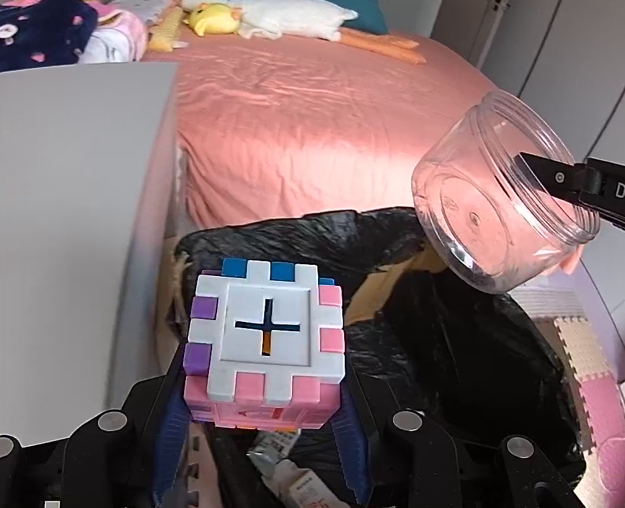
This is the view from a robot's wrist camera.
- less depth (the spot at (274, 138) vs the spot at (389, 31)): The spot at (274, 138).
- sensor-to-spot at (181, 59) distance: 1074 mm.
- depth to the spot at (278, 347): 92 mm.
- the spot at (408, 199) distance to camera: 1025 mm.
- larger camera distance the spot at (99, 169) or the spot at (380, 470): The spot at (99, 169).
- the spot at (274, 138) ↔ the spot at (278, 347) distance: 851 mm.
